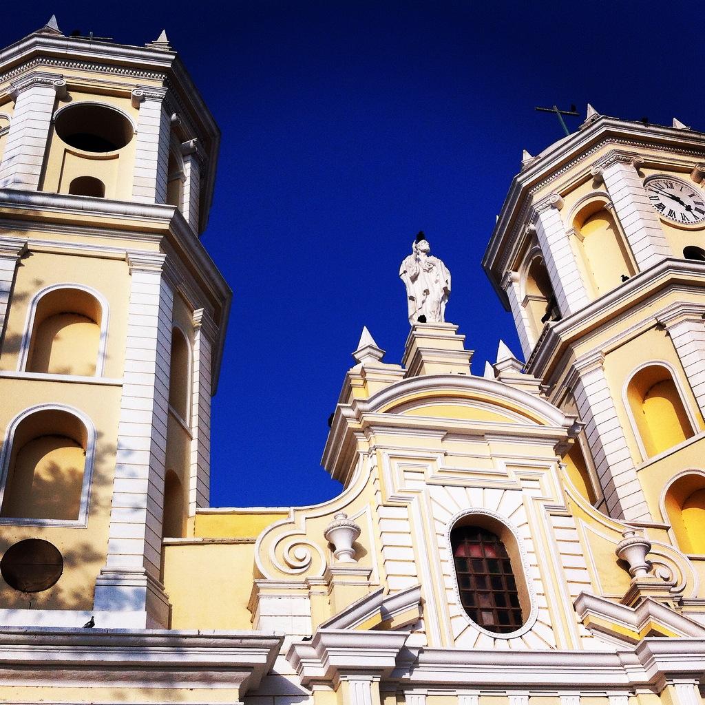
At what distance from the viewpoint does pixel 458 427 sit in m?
16.7

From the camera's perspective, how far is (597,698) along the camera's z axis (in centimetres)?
1408

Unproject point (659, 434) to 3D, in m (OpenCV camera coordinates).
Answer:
(6.23, 1.67, 20.33)

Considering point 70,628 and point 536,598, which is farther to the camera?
point 536,598

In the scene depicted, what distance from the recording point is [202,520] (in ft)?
52.3

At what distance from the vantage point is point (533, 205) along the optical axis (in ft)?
81.4

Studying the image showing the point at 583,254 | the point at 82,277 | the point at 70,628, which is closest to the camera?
the point at 70,628

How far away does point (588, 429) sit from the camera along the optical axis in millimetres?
21016

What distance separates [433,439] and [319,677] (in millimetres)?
4833

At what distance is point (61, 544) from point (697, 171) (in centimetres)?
1787

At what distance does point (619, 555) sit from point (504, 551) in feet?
5.97

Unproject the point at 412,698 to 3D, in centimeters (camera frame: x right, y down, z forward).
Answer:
(81, 465, 1348)

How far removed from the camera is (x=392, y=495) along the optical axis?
51.4 feet

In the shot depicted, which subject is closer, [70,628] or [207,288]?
[70,628]

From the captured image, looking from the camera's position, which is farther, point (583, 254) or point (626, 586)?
point (583, 254)

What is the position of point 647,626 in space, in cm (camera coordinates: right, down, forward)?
(428, 398, 1453)

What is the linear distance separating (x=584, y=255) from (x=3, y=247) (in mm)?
13237

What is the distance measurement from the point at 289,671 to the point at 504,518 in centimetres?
447

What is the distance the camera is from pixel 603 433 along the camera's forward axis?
66.6 feet

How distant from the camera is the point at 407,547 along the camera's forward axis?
15.2 metres

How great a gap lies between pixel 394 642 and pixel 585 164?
48.7ft

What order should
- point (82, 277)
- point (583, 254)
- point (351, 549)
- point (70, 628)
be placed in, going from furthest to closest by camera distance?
point (583, 254)
point (82, 277)
point (351, 549)
point (70, 628)

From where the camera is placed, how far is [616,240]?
23.5 metres
